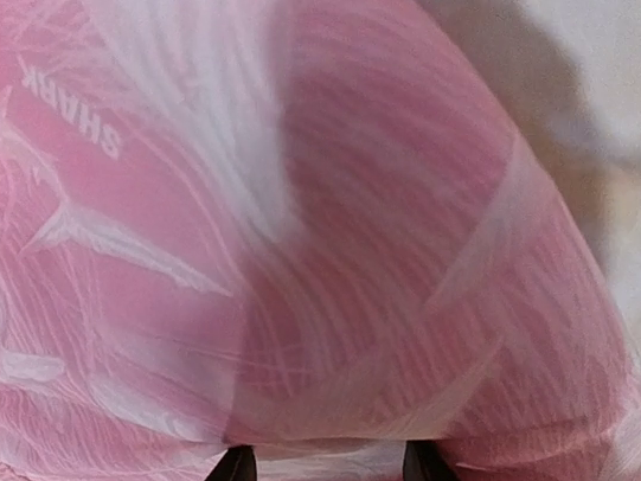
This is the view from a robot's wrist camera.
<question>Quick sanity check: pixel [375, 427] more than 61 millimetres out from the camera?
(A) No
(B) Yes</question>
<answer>B</answer>
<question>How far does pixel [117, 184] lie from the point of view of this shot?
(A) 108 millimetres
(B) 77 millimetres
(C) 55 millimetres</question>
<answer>B</answer>
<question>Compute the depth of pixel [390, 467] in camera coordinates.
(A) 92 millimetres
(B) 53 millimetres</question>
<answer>A</answer>
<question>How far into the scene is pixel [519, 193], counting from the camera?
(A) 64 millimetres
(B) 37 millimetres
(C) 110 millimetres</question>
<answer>A</answer>
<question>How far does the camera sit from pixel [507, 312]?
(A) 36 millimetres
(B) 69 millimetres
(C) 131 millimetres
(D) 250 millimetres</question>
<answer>B</answer>
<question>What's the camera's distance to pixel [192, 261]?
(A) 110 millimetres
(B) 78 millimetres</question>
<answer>B</answer>
